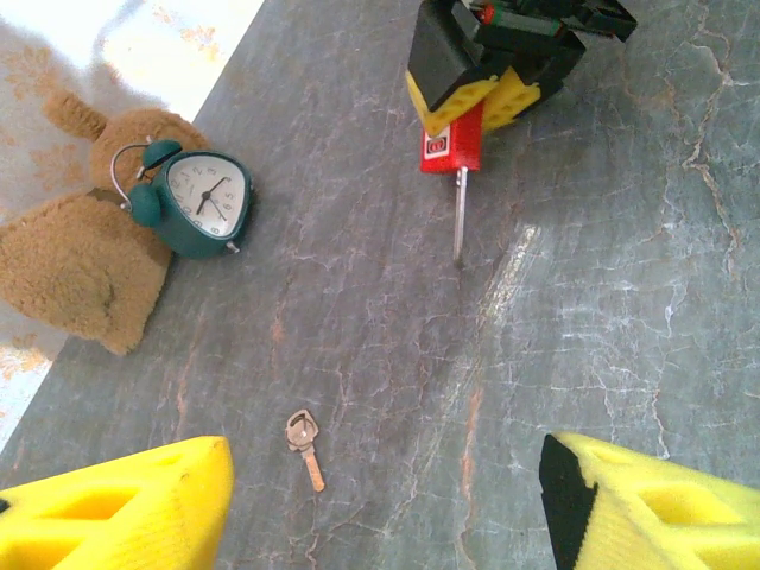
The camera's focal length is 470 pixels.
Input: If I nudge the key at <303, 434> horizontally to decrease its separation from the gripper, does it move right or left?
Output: right
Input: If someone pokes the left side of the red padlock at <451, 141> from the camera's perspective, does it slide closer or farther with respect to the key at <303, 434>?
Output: farther
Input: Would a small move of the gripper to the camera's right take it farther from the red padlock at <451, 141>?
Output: no
